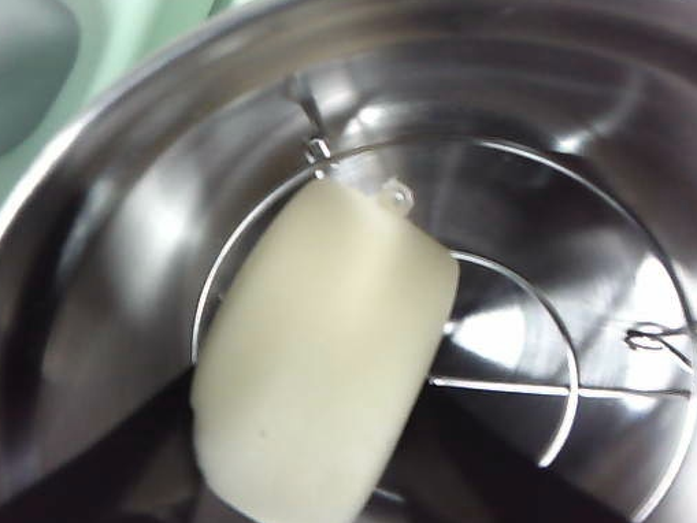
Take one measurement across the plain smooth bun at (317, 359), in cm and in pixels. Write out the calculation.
Physical span ≈ 6.0 cm
Opposite edges: (233, 507), (411, 194)
Span in pixels = √((411 - 233)² + (507 - 194)²) = 360 px
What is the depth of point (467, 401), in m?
0.15
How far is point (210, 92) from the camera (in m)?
0.10
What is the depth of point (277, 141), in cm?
13.5
